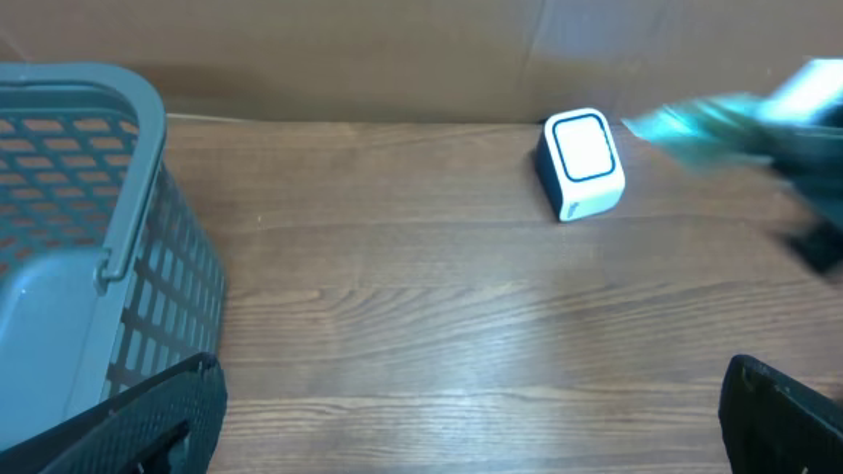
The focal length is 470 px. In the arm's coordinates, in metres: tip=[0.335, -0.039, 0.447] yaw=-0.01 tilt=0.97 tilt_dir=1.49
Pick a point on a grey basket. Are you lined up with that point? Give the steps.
Grey basket: pixel (114, 279)
Going straight down, the gripper lands at: (418, 455)
Error right in the picture ~ -0.203 m
Error up in the picture ~ 0.087 m
Picture right, in the arm's axes = (cos(yaw), sin(yaw)) = (cos(-0.01), sin(-0.01)) = (1.000, -0.010)
Picture up, in the arm's axes = (-sin(yaw), cos(yaw)) = (0.010, 1.000)
Move = error right * picture right + error up * picture up = -0.203 * (1.000, -0.010) + 0.087 * (0.010, 1.000) = (-0.202, 0.089) m
Target = tip + move = (0.335, -0.039) + (-0.202, 0.089) = (0.133, 0.050) m
Distance to move = sqrt((-0.202)**2 + 0.089**2) = 0.221 m
Lined up (within 0.02 m)? 0.221 >= 0.02, so no
